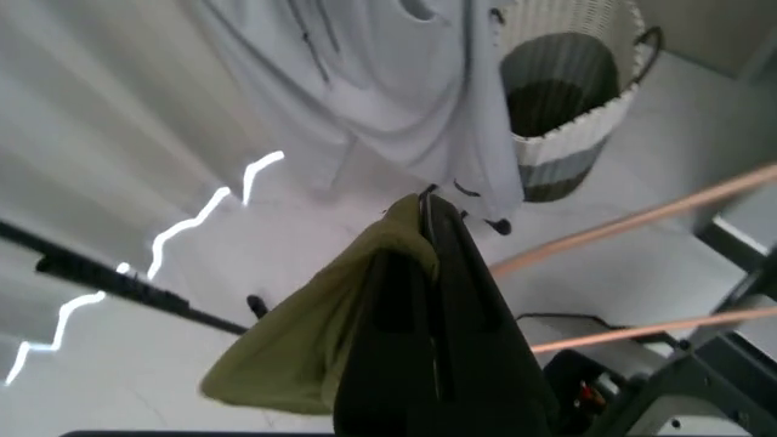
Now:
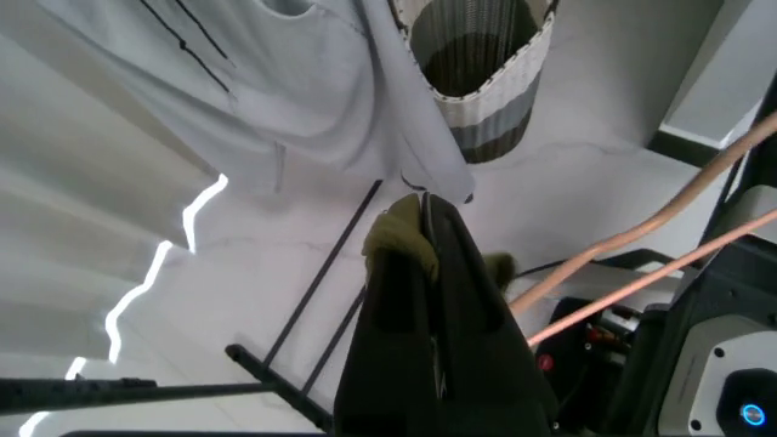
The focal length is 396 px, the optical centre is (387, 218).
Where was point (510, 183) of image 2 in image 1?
[550, 230]
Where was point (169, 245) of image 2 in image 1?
[226, 192]
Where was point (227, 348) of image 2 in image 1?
[249, 298]
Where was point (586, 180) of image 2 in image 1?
[626, 249]
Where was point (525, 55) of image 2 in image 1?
[597, 115]
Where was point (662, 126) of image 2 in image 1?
[716, 219]
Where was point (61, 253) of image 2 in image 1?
[139, 171]
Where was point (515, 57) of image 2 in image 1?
[586, 115]
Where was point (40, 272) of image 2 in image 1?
[119, 182]
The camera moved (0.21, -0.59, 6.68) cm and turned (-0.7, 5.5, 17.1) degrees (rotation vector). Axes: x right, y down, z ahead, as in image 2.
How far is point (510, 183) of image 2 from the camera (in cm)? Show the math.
Same point in image 1: (550, 230)
Lens distortion: small
Without the rotation = (550, 230) rotated by (0.7, -5.5, -17.1) degrees = (503, 184)
Parallax in x = 503 - 510 = -7 px, too small to triangulate
Estimated depth ~ 114.3 cm
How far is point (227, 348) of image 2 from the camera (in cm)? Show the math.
Same point in image 1: (249, 298)
Lens distortion: small
Without the rotation = (249, 298) rotated by (0.7, -5.5, -17.1) degrees = (236, 340)
Parallax in x = 236 - 227 = 9 px, too small to triangulate
Estimated depth ~ 111.1 cm
